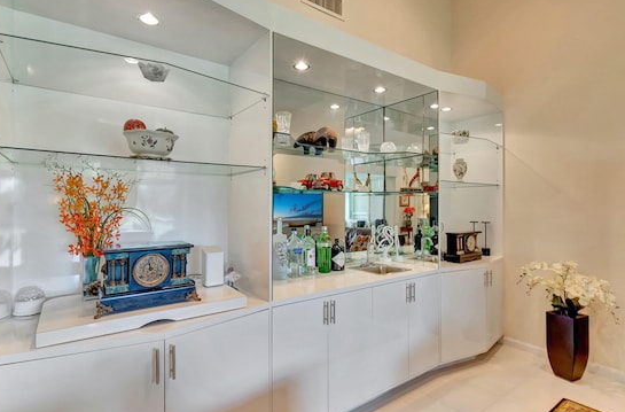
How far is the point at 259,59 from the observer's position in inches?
74.0

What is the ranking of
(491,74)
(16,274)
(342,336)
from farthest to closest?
(491,74) → (342,336) → (16,274)

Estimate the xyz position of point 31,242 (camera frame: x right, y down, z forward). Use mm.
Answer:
(-1469, 193, 1625)

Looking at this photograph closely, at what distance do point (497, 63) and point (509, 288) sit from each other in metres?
2.53

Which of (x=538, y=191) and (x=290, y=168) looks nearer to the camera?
(x=290, y=168)

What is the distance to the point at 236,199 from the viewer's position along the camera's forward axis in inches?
82.9

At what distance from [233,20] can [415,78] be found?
5.05 ft

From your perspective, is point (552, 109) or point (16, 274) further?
point (552, 109)

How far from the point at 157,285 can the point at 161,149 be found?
0.72 meters

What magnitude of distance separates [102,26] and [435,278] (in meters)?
2.92

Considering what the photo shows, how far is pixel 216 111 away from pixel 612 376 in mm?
3978

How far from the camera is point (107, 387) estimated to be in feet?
4.22

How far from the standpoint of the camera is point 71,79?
1.72 metres

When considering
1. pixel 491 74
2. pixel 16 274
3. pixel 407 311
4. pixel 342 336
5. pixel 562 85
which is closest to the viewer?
pixel 16 274

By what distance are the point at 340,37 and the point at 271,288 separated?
5.55ft

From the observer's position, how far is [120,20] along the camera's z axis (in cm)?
171

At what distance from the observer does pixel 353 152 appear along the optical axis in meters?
2.80

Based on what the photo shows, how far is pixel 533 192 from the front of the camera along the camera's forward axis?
323cm

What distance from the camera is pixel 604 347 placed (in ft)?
9.11

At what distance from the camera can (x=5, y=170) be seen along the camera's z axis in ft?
4.93

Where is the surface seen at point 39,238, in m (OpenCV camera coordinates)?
(-1.44, 0.17, 1.64)

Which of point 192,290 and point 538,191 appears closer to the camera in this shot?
point 192,290

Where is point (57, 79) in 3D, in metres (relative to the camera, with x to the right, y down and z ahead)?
(-1.38, -0.68, 1.69)
